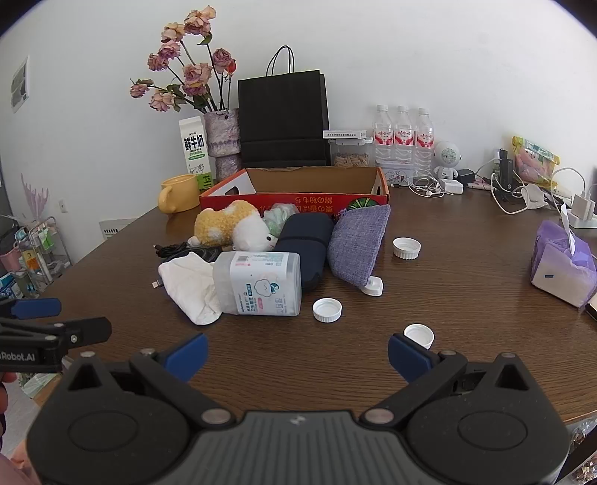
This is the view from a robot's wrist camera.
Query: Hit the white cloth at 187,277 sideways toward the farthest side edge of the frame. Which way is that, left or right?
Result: right
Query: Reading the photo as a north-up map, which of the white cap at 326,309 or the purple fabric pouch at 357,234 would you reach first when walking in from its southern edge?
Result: the white cap
